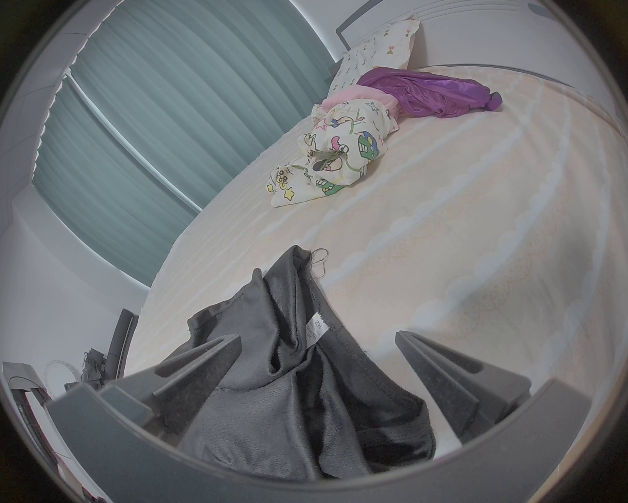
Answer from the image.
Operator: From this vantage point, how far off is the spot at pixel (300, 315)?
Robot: ~140mm.
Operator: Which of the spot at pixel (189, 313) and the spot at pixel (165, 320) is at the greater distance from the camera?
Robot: The spot at pixel (165, 320).
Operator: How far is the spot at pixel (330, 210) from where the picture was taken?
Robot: ~220mm.
